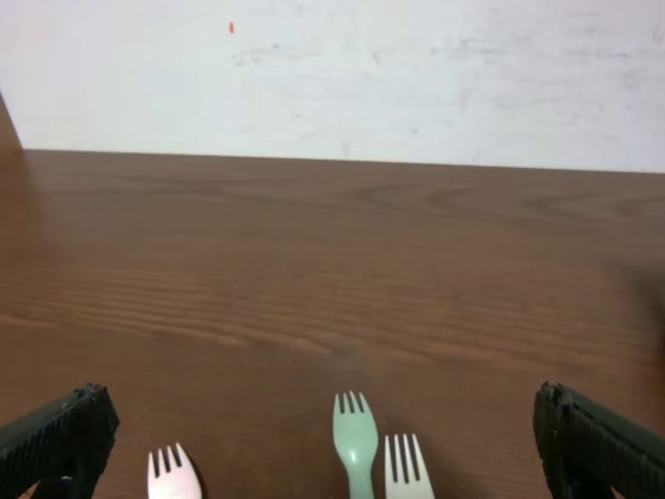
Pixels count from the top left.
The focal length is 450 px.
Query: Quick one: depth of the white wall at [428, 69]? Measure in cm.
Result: 54.0 centimetres
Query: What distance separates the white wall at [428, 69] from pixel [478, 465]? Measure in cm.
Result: 44.1 centimetres
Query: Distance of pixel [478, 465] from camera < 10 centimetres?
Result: Nope
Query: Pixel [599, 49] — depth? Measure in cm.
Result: 51.0 centimetres
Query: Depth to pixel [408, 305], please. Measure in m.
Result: 0.372 metres
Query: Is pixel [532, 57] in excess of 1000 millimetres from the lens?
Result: Nope
